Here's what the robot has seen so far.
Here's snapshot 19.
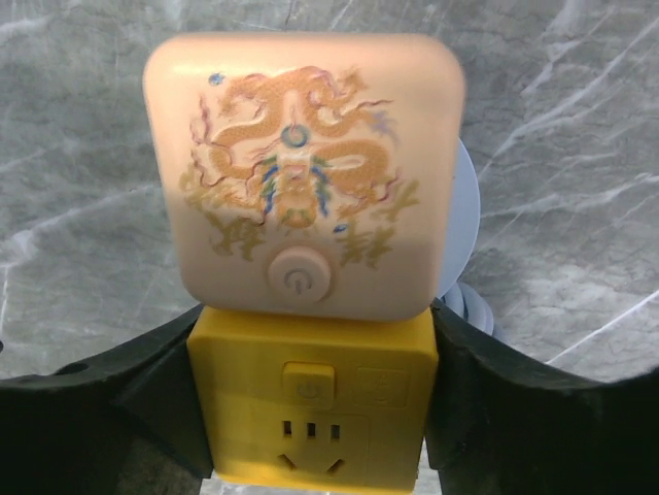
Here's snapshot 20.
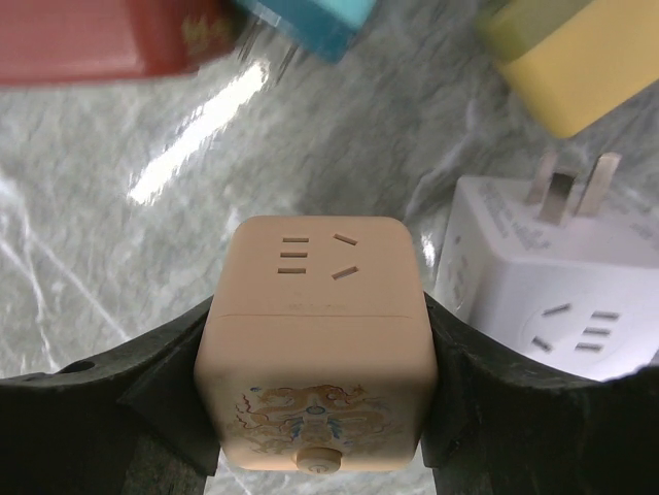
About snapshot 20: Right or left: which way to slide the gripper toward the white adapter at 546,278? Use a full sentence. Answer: Aligning the TCP with the white adapter at 546,278 requires a shift to the right.
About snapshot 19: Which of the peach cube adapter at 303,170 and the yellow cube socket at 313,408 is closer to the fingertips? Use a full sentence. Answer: Between the yellow cube socket at 313,408 and the peach cube adapter at 303,170, the closer to the fingers is the yellow cube socket.
